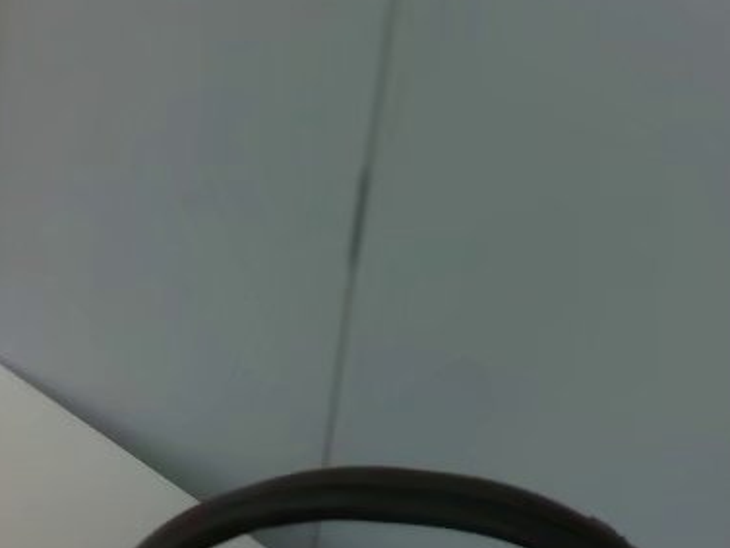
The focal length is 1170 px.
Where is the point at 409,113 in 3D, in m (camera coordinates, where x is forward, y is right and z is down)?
(0.533, 0.020, -0.074)

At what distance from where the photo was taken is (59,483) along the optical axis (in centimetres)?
65.1

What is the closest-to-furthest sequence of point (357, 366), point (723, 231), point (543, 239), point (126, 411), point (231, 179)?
point (723, 231) → point (543, 239) → point (357, 366) → point (231, 179) → point (126, 411)

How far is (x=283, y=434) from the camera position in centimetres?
61.3

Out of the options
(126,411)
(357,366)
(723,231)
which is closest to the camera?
(723,231)

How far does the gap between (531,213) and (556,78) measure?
0.057m

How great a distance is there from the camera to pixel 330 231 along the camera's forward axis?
1.893 feet

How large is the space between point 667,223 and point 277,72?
24.0 centimetres

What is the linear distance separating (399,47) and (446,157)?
5.9 centimetres

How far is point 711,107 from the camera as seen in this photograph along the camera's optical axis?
0.421 meters

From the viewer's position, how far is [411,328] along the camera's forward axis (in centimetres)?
54.2

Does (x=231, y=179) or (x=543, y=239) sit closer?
(x=543, y=239)

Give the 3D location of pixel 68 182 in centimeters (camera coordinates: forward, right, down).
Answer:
(74.5, -18.4, -5.7)

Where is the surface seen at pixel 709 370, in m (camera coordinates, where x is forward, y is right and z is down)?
(0.428, 0.127, 0.036)

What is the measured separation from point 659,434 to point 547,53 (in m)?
0.159

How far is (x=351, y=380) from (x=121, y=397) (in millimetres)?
204

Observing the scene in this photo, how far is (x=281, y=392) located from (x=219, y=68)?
176 mm

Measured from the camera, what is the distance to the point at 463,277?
51.5 cm

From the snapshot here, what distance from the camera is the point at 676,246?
435 mm

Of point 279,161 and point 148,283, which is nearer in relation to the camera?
point 279,161

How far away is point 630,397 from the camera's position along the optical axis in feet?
1.493

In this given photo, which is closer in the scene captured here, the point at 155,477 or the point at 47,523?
the point at 47,523

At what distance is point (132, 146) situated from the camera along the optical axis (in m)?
0.694
